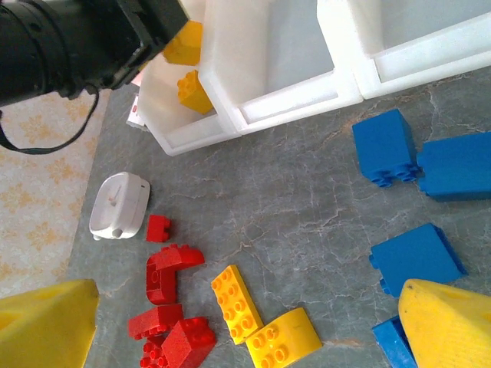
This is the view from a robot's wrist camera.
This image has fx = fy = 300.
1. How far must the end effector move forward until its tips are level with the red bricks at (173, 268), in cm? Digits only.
19.0
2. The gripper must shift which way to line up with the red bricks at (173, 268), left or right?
left
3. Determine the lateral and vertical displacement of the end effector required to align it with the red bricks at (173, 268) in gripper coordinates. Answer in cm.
8.5 to the left, then 16.2 down
